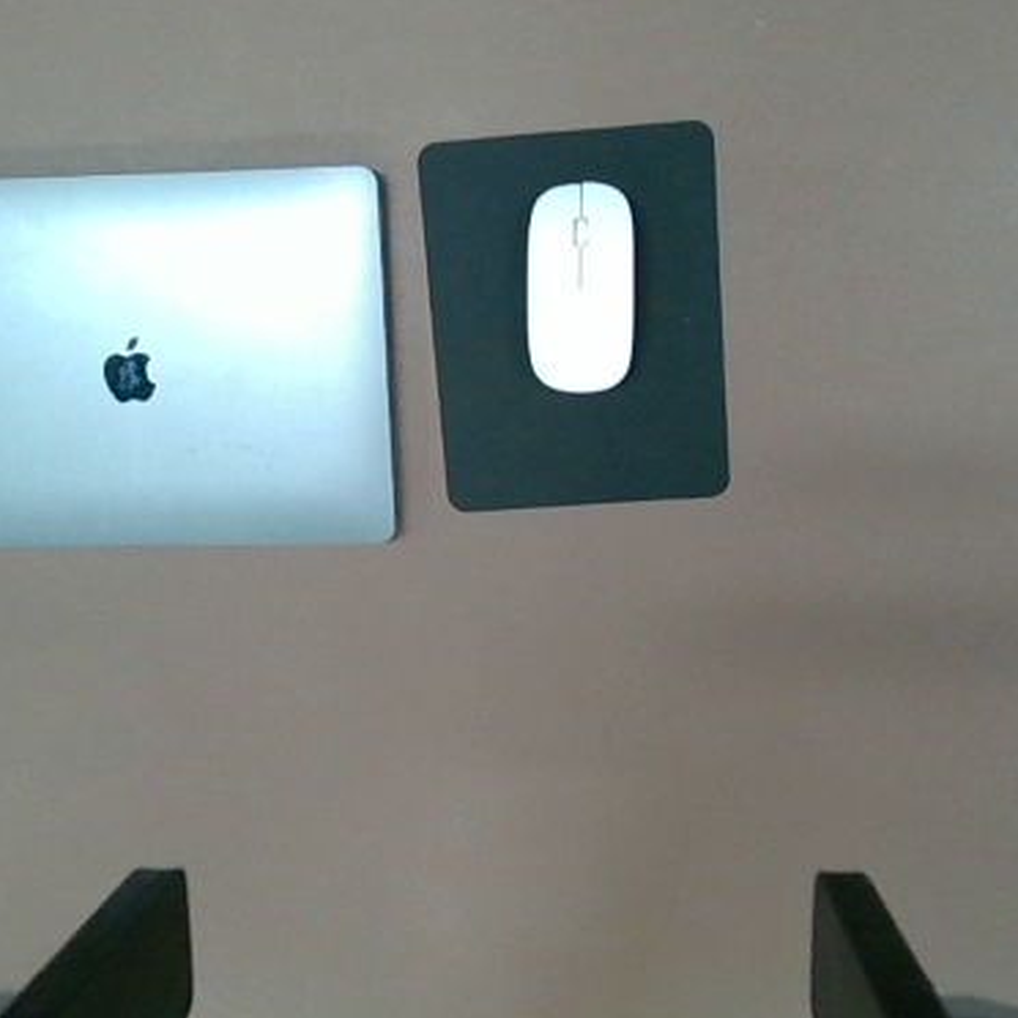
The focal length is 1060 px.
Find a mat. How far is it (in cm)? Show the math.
Position in the image: (586, 452)
Edge pixels: (564, 133), (594, 504)
Span in pixels = √((594 − 564)² + (504 − 133)²) = 372 px
Real span ≈ 20.8 cm
Depth = focal length × real span / span in pixels = 1060 × 20.8 / 372 = 59.3 cm
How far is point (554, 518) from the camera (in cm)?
62.4
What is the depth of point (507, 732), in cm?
65.1
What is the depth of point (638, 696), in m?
0.643
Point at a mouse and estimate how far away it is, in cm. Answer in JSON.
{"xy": [581, 285], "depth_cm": 58.3}
